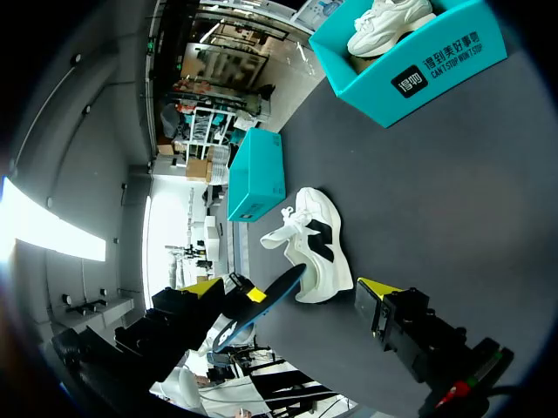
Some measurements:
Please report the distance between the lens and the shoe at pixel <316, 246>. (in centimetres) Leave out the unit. 37.7
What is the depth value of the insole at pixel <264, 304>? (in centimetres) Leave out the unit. 30.8
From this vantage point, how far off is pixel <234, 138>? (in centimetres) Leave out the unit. 361.3
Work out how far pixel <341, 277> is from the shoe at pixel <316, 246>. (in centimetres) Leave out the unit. 8.8
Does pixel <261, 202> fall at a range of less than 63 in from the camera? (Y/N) Y
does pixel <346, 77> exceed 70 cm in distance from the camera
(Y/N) N
